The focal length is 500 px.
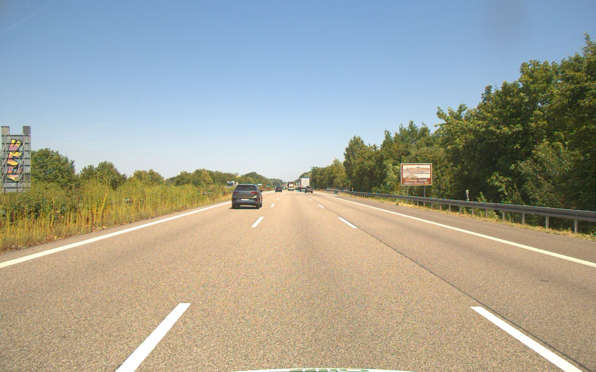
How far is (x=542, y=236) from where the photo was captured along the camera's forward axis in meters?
15.8

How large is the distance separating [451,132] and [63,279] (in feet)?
119

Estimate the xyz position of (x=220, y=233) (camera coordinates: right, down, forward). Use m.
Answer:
(-2.59, 1.51, 15.71)

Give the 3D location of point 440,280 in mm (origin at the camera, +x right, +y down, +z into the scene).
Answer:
(2243, 1517, 8159)

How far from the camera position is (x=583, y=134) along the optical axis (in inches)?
874

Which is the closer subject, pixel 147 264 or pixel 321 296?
pixel 321 296

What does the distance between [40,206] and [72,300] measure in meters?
10.0

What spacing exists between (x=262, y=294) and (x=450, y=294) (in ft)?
8.73

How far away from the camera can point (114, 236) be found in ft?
47.9

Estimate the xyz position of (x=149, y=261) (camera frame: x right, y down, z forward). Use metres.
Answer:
(-3.04, 1.49, 9.93)

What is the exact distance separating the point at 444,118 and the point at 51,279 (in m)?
38.2

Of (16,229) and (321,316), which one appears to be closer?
(321,316)

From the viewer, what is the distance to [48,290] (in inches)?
278

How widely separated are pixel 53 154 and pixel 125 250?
69.6 metres

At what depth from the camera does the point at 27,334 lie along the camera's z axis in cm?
513

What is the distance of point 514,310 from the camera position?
620cm

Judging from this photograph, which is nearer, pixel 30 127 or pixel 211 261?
pixel 211 261

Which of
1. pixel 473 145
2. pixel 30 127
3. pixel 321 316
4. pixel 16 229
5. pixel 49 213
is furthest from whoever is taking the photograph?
pixel 30 127

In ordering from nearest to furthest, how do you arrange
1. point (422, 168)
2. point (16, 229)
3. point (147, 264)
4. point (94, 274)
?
point (94, 274)
point (147, 264)
point (16, 229)
point (422, 168)

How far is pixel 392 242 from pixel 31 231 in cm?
935

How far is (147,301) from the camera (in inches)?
259

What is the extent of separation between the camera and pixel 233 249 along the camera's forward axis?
1174cm

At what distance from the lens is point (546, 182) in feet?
92.6
